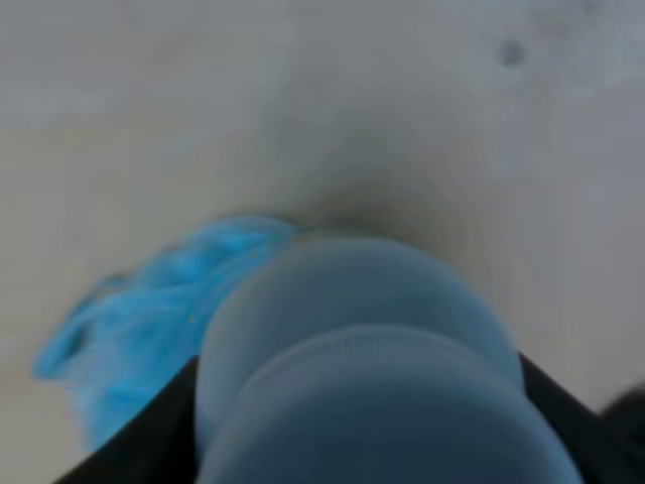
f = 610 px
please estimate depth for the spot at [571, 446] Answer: about 8.6 cm
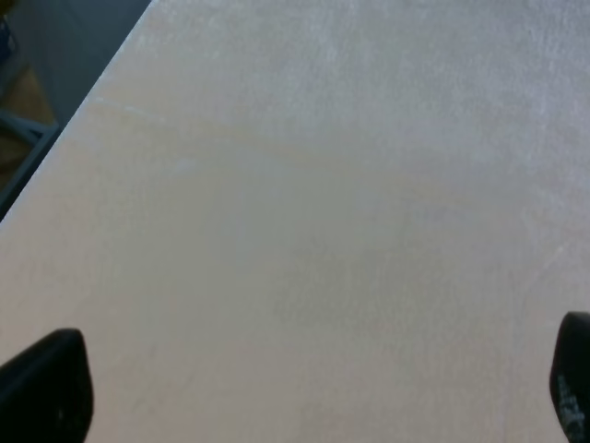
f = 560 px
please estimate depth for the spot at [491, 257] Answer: about 42.1 cm
